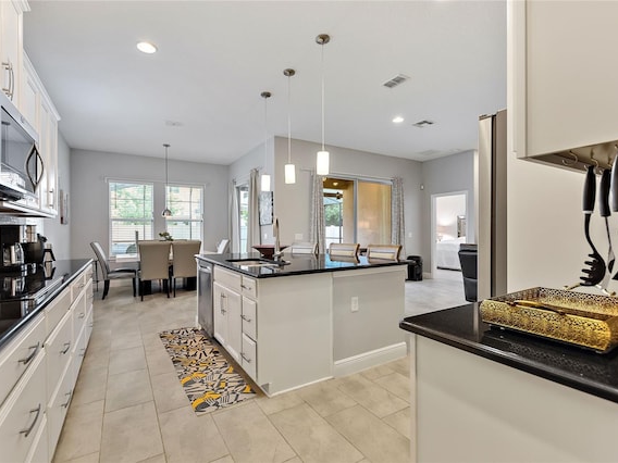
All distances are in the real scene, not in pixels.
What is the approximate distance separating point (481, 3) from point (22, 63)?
3.34m

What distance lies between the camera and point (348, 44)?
114 inches

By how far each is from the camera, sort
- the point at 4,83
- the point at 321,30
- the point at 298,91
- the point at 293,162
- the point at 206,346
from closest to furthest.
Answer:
the point at 4,83
the point at 321,30
the point at 206,346
the point at 298,91
the point at 293,162

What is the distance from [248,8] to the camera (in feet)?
7.87

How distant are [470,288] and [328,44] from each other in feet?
13.0

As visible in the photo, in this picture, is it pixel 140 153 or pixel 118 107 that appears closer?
pixel 118 107

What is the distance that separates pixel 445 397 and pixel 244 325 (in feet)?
5.80

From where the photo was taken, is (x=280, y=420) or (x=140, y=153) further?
(x=140, y=153)

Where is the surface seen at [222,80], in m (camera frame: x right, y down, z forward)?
(-0.99, -1.71, 3.57)

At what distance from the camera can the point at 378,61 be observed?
3.21 m

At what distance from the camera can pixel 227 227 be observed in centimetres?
807

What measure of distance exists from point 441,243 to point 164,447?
28.3 ft

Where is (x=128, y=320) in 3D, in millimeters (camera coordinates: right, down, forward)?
(-2363, 1160, 4078)

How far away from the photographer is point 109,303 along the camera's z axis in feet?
16.2

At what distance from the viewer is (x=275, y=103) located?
423 cm

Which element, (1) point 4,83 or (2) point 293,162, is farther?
(2) point 293,162

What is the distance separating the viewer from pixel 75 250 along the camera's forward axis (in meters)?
6.43

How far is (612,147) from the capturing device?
69 cm

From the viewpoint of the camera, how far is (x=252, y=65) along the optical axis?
3.24 meters

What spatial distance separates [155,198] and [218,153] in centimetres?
186

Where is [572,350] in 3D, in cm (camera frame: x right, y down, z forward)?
(63, 28, 77)

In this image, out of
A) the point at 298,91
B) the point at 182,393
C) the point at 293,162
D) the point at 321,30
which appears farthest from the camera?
the point at 293,162

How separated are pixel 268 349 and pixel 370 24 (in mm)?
2706
